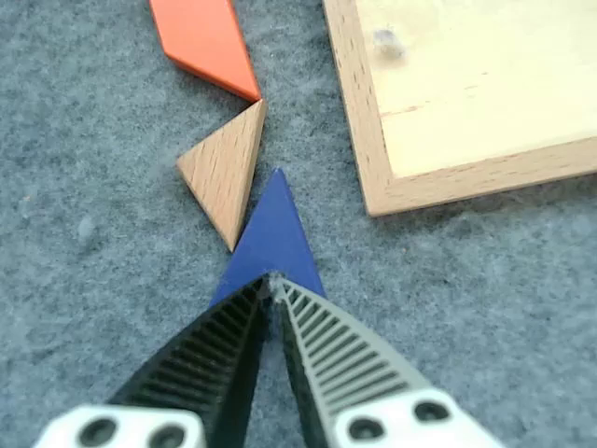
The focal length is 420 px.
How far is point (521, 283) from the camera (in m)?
0.127
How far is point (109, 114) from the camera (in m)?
0.147
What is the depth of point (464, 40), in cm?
13.1
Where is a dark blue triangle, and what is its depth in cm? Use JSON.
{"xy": [272, 238], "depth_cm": 12.8}
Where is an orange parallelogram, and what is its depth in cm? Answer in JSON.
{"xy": [203, 42], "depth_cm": 13.4}
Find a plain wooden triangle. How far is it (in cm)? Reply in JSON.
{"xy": [224, 173], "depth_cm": 13.1}
